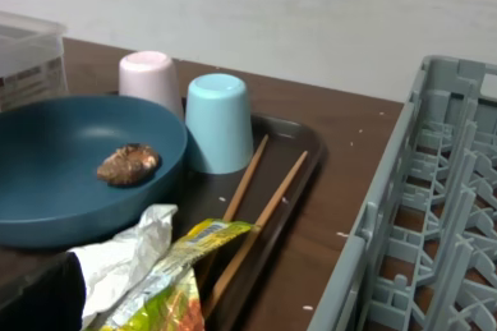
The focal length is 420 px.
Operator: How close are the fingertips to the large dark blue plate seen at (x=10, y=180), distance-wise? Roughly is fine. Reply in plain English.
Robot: The large dark blue plate is 384 mm away.
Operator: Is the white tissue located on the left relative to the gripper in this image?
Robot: yes
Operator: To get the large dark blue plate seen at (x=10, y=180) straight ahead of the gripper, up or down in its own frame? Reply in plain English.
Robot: Move the gripper down.
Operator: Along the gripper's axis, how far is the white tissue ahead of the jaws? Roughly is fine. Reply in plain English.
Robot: 136 mm forward.
